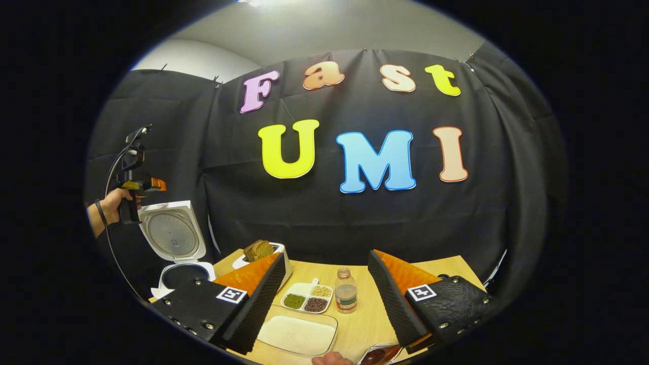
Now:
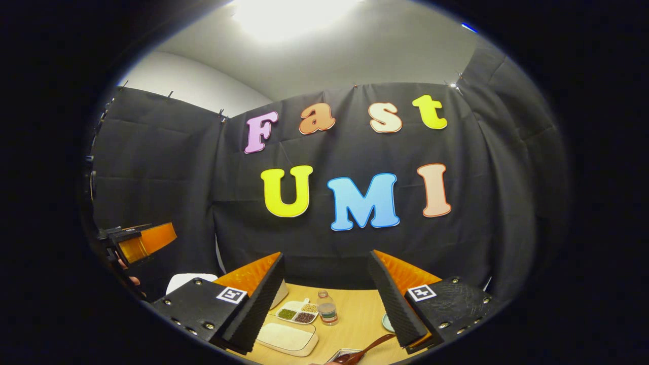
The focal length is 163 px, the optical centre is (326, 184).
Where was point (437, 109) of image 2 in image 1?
[450, 78]
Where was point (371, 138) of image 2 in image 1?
[383, 95]
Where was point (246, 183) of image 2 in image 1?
[241, 144]
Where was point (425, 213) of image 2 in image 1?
[441, 177]
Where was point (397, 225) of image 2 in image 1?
[414, 188]
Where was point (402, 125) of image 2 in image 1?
[416, 87]
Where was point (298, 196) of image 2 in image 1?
[302, 154]
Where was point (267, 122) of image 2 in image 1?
[267, 81]
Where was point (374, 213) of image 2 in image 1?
[389, 173]
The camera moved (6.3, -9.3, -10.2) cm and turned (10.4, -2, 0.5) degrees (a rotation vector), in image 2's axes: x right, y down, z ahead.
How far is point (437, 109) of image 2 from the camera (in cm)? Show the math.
In image 1: (450, 78)
Lens distortion: too large to triangulate
Depth by eye ≈ 73.7 cm
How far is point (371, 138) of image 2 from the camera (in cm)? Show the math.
In image 1: (383, 95)
Lens distortion: too large to triangulate
Depth by eye ≈ 82.6 cm
